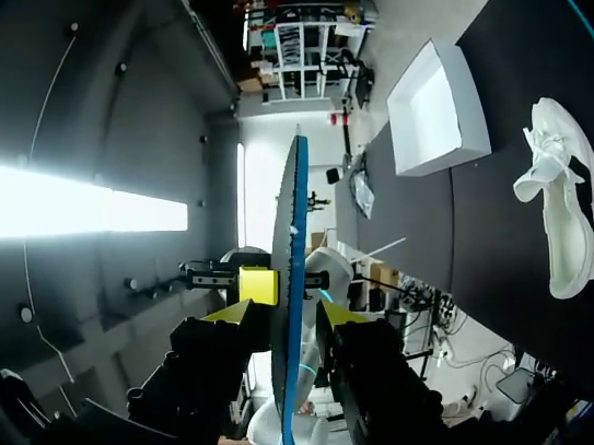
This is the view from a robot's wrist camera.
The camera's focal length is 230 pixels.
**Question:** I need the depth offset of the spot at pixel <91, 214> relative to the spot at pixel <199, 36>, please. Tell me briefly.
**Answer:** Close to -1.59 metres.

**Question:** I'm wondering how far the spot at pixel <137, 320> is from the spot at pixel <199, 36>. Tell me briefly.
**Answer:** Close to 4.35 metres.

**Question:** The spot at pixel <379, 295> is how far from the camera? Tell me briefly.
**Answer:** Somewhere near 2.30 metres.

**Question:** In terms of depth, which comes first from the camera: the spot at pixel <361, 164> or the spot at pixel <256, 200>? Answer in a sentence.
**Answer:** The spot at pixel <361, 164> is nearer.

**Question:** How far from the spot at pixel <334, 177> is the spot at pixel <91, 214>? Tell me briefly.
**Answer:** Best guess: 2.98 metres.

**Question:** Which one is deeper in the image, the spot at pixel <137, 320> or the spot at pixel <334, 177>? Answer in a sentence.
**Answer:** It would be the spot at pixel <334, 177>.

